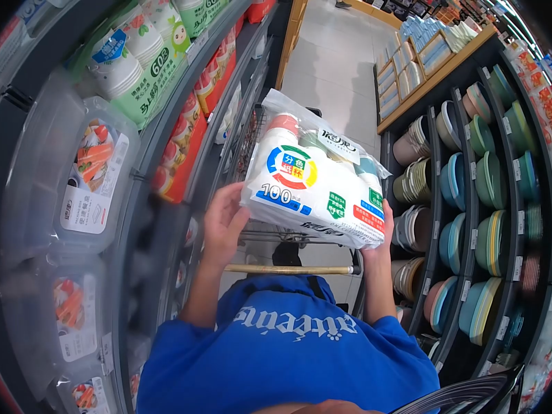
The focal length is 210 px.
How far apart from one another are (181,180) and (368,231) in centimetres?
49.9

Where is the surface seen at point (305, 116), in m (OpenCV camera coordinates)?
(0.064, -0.191, 0.416)

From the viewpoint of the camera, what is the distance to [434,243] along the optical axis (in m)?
1.047

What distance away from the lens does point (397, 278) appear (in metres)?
1.383

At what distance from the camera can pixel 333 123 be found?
1.950 metres

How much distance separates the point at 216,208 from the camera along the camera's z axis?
0.323 metres

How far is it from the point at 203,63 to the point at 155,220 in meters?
0.456

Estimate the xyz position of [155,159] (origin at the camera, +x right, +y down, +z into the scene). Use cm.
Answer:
(-21.4, -8.6, 33.1)

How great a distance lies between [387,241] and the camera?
41.7 centimetres

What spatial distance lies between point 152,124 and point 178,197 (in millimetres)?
295

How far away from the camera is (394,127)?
1.677m

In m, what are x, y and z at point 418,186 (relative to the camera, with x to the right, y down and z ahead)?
(1.076, -0.163, 1.341)

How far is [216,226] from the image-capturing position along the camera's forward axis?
322 mm

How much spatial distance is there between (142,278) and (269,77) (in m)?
1.648

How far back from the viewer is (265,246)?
1.613 m

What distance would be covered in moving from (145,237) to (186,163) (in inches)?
10.34

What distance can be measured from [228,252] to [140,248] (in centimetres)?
42.6

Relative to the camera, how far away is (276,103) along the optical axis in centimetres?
40.8
